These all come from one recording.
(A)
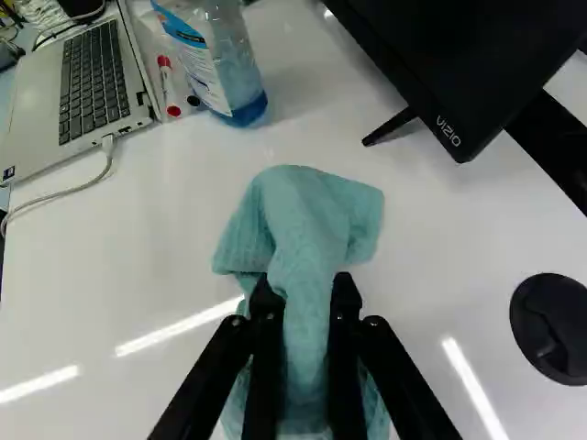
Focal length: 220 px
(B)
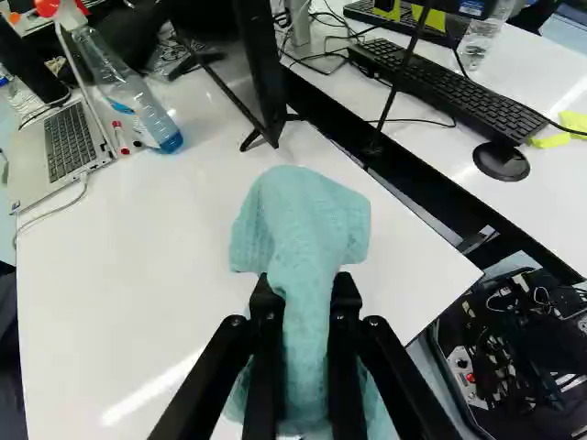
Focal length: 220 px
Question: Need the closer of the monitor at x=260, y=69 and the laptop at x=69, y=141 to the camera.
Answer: The monitor.

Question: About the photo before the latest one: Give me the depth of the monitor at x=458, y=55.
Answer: Approximately 15.7 cm.

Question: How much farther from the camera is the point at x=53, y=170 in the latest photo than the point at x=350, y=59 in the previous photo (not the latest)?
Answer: 13.2 cm.

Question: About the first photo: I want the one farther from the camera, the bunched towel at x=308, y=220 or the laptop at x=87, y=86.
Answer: The laptop.

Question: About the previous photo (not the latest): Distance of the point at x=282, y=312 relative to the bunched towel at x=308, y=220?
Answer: Approximately 5.4 cm.

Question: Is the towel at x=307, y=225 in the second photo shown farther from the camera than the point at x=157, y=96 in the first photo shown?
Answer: Nope.

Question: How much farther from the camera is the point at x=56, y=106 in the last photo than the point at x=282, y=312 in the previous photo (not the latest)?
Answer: 46.1 cm.

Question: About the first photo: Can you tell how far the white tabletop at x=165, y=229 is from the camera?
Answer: Approximately 23.7 cm.

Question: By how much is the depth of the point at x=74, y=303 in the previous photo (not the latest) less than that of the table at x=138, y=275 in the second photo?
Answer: 11.9 cm.

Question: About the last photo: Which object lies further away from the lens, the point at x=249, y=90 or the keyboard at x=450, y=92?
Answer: The keyboard at x=450, y=92.

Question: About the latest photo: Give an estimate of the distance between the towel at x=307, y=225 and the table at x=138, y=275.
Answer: Approximately 33.9 cm.

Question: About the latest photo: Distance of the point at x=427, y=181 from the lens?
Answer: Approximately 39.5 cm.

